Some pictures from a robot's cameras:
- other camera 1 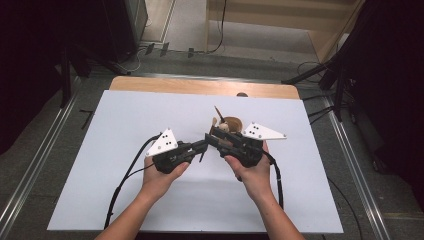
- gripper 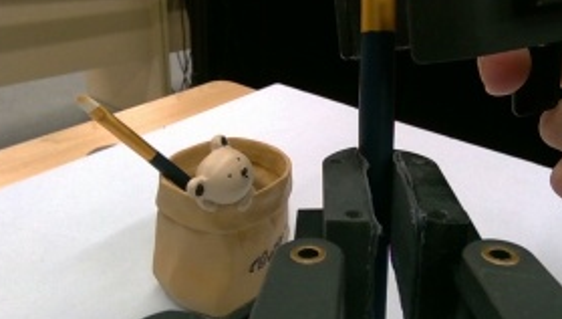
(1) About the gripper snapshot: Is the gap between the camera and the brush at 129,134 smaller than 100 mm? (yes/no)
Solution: No
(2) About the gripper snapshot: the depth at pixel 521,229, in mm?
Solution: 335
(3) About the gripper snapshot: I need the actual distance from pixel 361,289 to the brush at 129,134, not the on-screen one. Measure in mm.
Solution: 175
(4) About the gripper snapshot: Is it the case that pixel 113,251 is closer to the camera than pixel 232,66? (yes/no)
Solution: Yes
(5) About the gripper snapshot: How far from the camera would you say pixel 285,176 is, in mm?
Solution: 247
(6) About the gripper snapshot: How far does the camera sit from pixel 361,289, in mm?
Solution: 74
